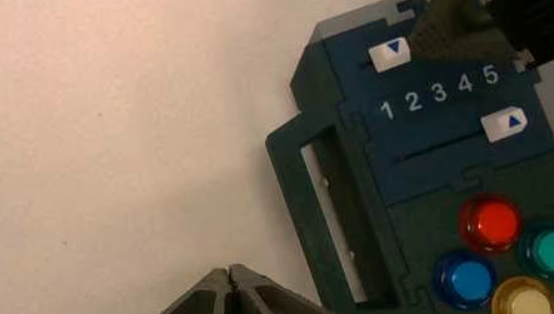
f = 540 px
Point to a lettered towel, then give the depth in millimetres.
not in view
Can you tell how far the top slider is from the camera? (Unit: millimetres) Digits only.
312
